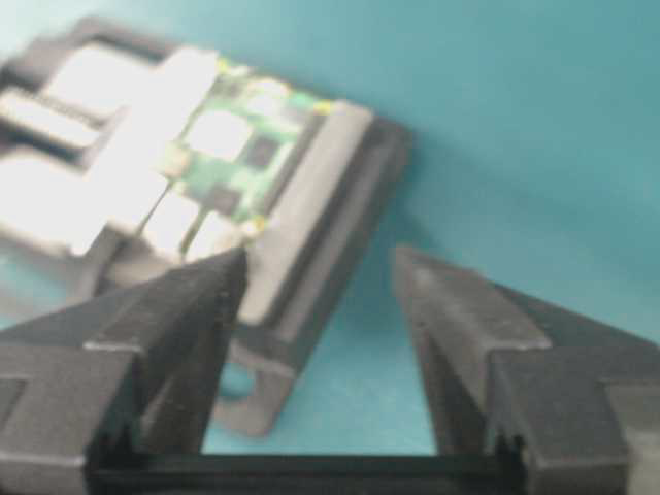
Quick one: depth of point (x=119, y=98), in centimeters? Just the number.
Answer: 30.4
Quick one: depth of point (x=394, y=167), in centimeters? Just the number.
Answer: 26.7
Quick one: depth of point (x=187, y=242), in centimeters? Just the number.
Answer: 24.3
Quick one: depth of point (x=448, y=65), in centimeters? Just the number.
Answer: 33.8
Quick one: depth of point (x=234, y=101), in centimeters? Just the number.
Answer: 27.0
